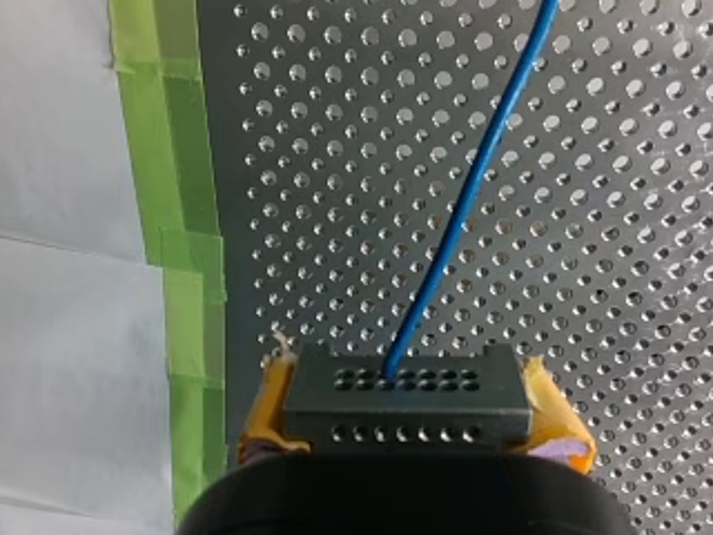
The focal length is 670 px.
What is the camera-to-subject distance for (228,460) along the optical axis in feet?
1.620

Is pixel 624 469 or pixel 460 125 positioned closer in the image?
pixel 460 125

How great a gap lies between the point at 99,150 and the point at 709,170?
0.350 metres

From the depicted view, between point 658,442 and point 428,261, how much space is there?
0.635 ft

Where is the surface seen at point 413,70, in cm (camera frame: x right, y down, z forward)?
(3.1, -10.6, 36.2)

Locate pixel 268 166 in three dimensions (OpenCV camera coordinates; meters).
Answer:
(-0.051, -0.059, 0.399)

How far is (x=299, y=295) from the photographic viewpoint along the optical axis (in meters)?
0.429

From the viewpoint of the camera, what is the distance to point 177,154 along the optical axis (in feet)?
1.334

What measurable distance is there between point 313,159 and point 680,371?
258mm

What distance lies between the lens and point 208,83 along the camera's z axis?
386mm

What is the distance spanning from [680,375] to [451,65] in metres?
0.234

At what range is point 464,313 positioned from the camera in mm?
417

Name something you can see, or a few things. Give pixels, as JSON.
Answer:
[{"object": "blue cable", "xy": [464, 208]}, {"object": "black connector", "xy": [408, 400]}]

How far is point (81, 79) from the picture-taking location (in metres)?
0.400

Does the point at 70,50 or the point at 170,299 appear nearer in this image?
the point at 70,50

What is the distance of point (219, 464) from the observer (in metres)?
0.498

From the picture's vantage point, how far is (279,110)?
384 millimetres

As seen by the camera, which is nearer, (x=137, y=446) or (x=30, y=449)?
(x=137, y=446)
